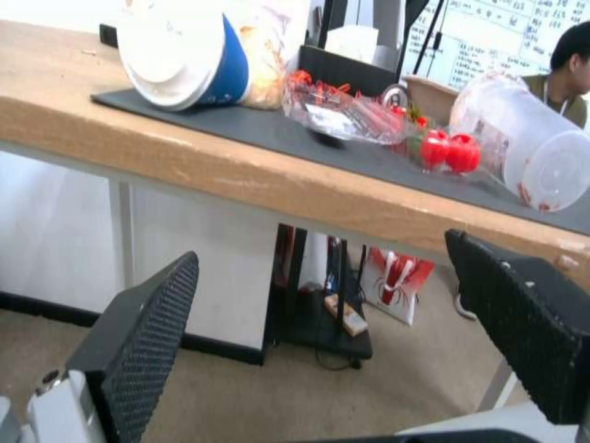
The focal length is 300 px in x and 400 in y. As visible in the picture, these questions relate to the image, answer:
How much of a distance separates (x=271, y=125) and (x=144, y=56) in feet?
0.361

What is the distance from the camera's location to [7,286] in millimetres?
954

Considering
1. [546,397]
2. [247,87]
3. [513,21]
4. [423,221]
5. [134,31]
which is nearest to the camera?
[546,397]

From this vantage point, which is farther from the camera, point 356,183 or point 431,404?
point 431,404

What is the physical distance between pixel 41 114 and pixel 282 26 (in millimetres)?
310

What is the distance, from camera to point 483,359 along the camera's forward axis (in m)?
1.368

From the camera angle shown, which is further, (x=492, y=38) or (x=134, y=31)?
(x=492, y=38)

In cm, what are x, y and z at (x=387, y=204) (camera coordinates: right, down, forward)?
(5.7, -1.0, 18.9)

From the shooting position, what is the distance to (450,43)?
2.310 m

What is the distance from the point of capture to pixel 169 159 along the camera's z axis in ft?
0.604

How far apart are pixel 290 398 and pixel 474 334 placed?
1055mm

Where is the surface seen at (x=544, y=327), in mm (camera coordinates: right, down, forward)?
(60, 18, 72)

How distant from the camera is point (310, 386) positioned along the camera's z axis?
3.377 ft

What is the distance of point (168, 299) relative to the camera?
0.093 metres

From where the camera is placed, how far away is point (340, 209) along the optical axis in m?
0.191

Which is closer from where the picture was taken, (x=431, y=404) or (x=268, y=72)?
(x=268, y=72)

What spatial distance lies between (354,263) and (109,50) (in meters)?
1.331

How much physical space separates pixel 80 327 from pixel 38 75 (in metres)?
0.986

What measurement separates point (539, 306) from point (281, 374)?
1.038 meters

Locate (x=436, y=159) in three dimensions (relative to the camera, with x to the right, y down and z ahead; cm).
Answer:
(12.4, -4.5, 26.4)

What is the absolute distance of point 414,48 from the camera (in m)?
2.319

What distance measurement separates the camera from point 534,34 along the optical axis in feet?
7.558

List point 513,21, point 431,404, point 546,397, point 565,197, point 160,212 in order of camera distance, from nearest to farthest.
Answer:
point 546,397
point 565,197
point 160,212
point 431,404
point 513,21
